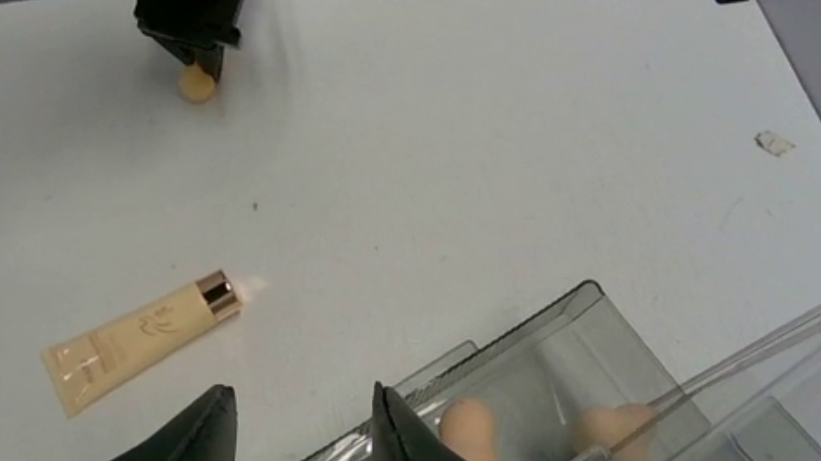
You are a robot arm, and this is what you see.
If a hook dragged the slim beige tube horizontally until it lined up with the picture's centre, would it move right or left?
Right
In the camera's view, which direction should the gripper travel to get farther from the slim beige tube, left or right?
Right
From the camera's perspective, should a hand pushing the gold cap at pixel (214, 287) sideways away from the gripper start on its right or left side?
Right
